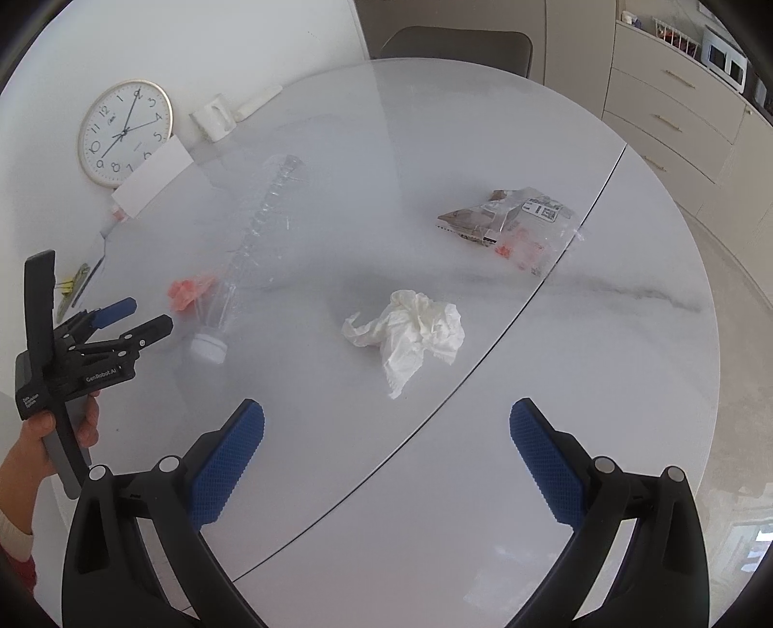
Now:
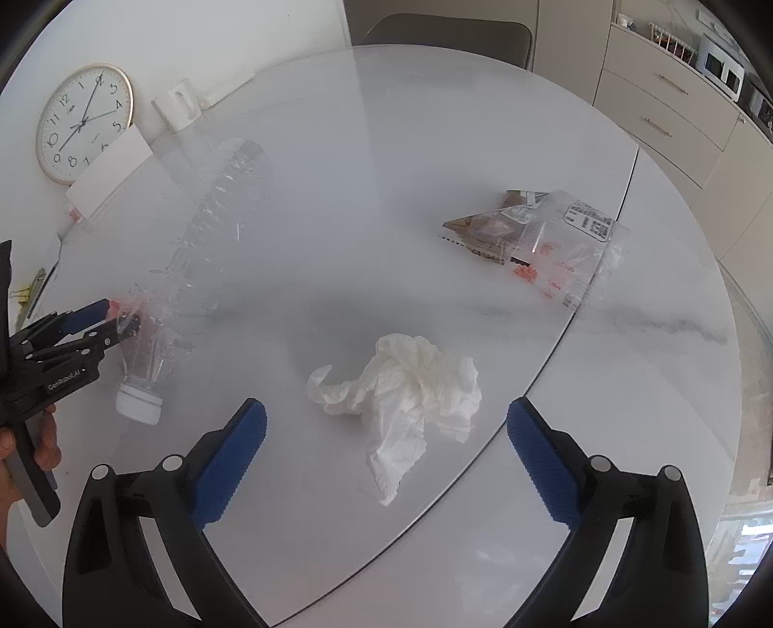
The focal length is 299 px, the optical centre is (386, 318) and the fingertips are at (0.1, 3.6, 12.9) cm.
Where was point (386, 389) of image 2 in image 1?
[396, 322]
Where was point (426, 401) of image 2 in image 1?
[423, 333]
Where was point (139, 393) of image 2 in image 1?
[212, 339]
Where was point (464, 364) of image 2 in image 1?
[449, 307]
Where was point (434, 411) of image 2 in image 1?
[429, 341]
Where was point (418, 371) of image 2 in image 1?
[418, 314]
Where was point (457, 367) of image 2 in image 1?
[444, 309]
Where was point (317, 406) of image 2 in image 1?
[348, 341]
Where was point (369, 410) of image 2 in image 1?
[384, 338]
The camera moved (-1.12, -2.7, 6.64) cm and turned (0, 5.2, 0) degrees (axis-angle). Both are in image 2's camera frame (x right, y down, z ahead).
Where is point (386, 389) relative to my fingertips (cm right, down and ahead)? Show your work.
Match in image 1: (396, 322)
Lens distortion: small
Without the rotation = (396, 322) rotated by (0, -5.2, 0) degrees = (369, 322)
Shift in y = 322 − 389 = -67 px
Pixels from centre = 322 − 318 = 4 px
Depth = (focal length × move down − pixels from centre × move ahead) ÷ shift = (299 × (-2.7) − 4 × 6.64) ÷ (-67) = (-807.3 − 26.56) ÷ (-67) = -833.86 ÷ (-67) = 12.4 cm
Right of the camera = (x − centre x) × depth ÷ focal length = (386 − 386) × 12.4 ÷ 299 = 0.0 cm
Down from the camera = (y − centre y) × depth ÷ focal length = (389 − 318) × 12.4 ÷ 299 = 2.9 cm
Offset = (right, down, depth) − fingertips = (0.0, 2.9, 12.4) − (0.1, 3.6, 12.9) = (-0.1, -0.7, -0.5) cm
Is that point where the fingertips would close? yes
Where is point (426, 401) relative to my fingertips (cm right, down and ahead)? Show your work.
Match in image 1: (423, 333)
Lens distortion: small
Without the rotation = (423, 333) rotated by (0, -5.2, 0) degrees = (396, 333)
Shift in y = 333 − 401 = -68 px
Pixels from centre = 333 − 318 = 15 px
Depth = (focal length × move down − pixels from centre × move ahead) ÷ shift = (299 × (-2.7) − 15 × 6.64) ÷ (-68) = (-807.3 − 99.6) ÷ (-68) = -906.9 ÷ (-68) = 13.3 cm
Right of the camera = (x − centre x) × depth ÷ focal length = (426 − 386) × 13.3 ÷ 299 = 1.8 cm
Down from the camera = (y − centre y) × depth ÷ focal length = (401 − 318) × 13.3 ÷ 299 = 3.7 cm
Offset = (right, down, depth) − fingertips = (1.8, 3.7, 13.3) − (0.1, 3.6, 12.9) = (1.7, 0.1, 0.4) cm
Is that point where the fingertips would close? yes
